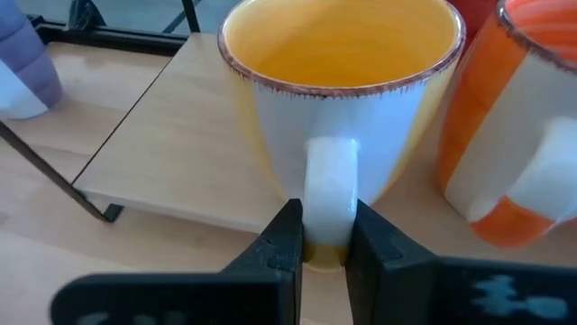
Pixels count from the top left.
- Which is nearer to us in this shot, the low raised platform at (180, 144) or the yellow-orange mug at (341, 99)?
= yellow-orange mug
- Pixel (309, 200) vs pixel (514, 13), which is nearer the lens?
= pixel (309, 200)
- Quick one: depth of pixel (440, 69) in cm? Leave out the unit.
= 9.0
